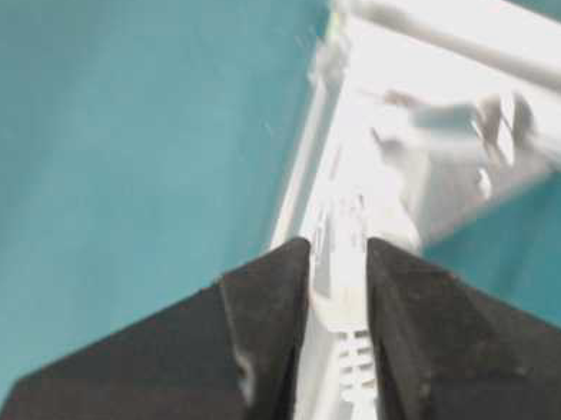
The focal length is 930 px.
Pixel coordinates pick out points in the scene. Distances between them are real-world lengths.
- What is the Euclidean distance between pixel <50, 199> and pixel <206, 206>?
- 37 millimeters
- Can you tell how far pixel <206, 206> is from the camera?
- 234 millimeters
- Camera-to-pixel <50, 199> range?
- 224 millimeters
